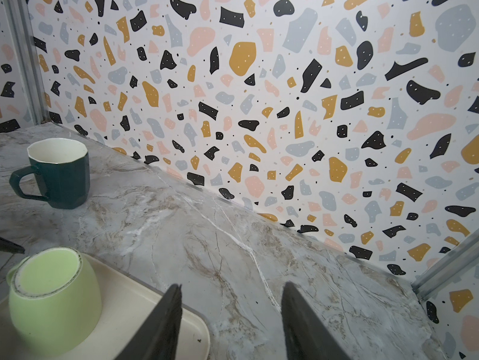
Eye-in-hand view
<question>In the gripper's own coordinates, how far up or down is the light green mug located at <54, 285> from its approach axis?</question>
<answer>9.9 centimetres down</answer>
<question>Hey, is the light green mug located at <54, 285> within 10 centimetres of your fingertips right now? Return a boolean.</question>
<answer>false</answer>
